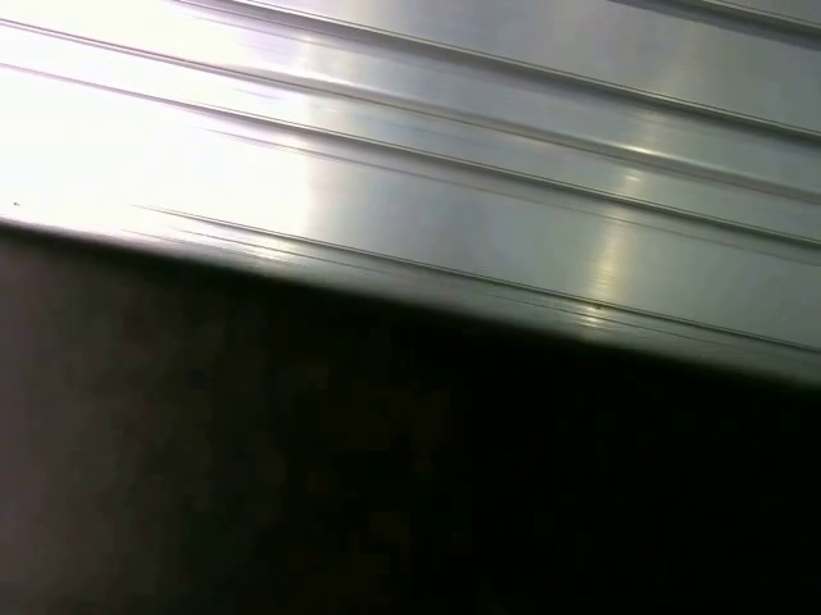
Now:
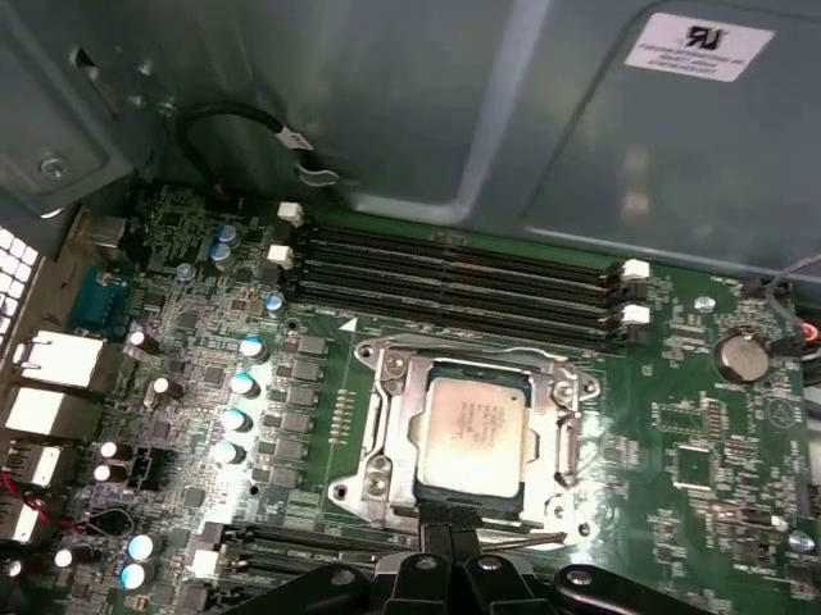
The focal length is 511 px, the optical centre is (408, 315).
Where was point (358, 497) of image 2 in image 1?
out of view
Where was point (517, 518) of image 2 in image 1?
out of view
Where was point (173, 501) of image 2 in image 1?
out of view
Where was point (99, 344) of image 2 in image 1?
out of view
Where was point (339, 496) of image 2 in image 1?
out of view
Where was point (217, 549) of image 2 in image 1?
out of view
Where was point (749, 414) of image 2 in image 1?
out of view
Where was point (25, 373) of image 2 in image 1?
out of view
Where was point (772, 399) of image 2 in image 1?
out of view
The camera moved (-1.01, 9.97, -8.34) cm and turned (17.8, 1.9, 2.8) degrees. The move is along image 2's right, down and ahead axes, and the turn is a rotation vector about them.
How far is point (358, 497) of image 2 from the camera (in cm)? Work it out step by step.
Same point in image 1: out of view, so can't triangulate
Estimated depth ≈ 19.0 cm
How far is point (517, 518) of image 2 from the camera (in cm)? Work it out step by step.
Same point in image 1: out of view, so can't triangulate
Estimated depth ≈ 18.9 cm
